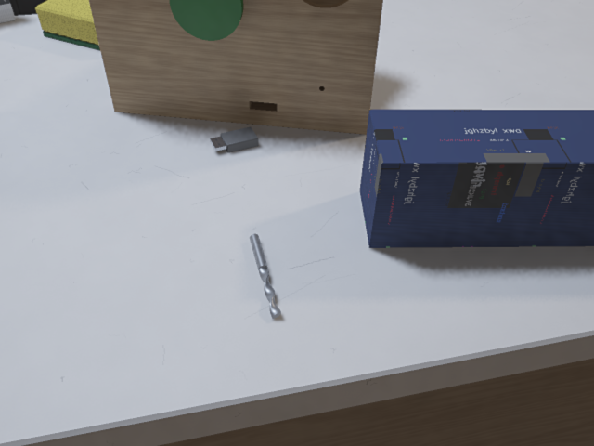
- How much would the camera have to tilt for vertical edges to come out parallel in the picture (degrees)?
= 43
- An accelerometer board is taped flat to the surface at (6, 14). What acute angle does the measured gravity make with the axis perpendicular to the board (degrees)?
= 90
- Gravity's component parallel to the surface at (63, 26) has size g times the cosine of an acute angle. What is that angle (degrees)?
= 0
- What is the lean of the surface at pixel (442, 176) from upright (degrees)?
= 0
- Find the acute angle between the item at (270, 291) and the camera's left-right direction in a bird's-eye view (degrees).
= 76
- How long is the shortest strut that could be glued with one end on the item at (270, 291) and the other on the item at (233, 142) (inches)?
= 3.8
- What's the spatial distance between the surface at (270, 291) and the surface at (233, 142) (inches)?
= 5.8
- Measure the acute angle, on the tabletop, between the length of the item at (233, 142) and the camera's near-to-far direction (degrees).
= 66
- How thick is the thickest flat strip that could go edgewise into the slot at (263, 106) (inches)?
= 0.3
